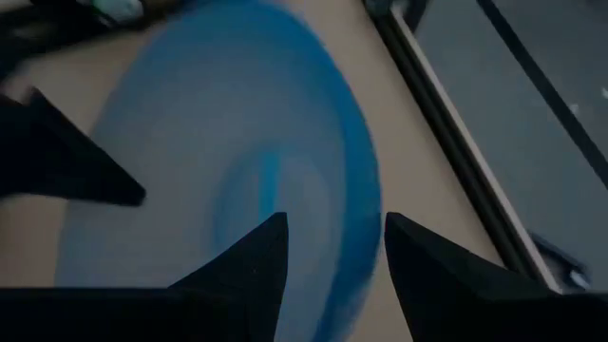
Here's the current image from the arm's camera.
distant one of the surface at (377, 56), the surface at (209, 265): The surface at (377, 56)
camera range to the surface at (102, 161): 0.16 m
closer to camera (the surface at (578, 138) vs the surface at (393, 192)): The surface at (393, 192)
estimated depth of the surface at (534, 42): 1.38 m
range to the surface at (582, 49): 1.36 m
